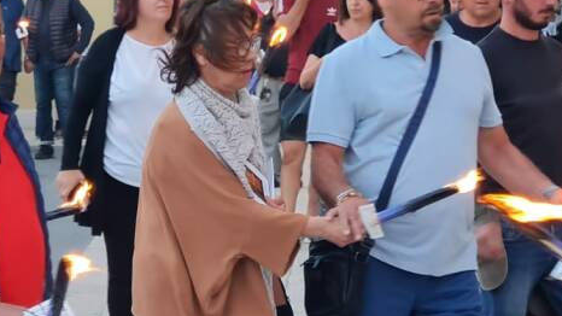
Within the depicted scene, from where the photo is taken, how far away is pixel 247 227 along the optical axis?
507 centimetres

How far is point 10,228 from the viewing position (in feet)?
14.3

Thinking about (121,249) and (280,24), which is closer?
(121,249)

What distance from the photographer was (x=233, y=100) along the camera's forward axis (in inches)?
209

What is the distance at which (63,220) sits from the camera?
12.9m

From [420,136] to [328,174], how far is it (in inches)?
12.1

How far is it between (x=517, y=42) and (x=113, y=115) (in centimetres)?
191

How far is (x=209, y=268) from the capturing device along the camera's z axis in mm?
5092

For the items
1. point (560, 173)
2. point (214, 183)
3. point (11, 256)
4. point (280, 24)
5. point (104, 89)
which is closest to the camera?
point (11, 256)

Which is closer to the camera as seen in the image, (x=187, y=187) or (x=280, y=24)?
(x=187, y=187)

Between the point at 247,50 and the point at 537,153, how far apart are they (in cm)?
145

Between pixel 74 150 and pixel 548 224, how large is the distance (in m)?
2.41

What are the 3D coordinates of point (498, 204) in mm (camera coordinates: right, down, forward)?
(568, 121, 4725)

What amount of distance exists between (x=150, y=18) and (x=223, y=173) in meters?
2.59

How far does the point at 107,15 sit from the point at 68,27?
3.29 m

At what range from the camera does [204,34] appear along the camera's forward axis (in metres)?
5.28

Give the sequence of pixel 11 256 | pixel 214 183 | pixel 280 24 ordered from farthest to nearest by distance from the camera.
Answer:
1. pixel 280 24
2. pixel 214 183
3. pixel 11 256

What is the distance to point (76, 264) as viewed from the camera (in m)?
3.80

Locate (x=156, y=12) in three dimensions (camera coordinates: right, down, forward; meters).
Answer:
(-0.53, -0.61, 7.60)

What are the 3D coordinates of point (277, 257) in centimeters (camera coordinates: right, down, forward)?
(-1, 28, 509)

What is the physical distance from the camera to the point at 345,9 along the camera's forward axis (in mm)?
10292

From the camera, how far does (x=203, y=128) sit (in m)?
5.15
